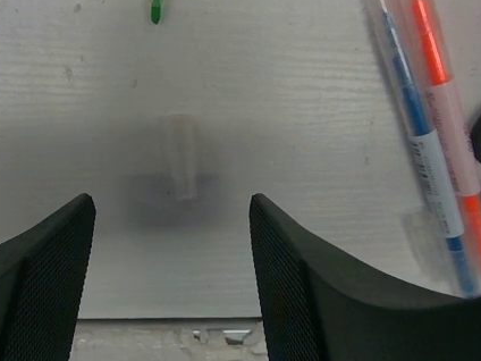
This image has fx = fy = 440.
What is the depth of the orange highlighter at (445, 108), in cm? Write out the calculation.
Real size ≈ 1.1 cm
Opposite edges: (431, 112), (461, 104)
Size in the image = √((461 − 431)² + (112 − 104)²) = 31 px
Depth = focal length × real size ÷ size in the image = 440 × 1.1 ÷ 31 = 15.6 cm
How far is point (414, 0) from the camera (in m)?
0.14
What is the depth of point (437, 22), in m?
0.15
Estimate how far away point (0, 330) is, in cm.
7.6
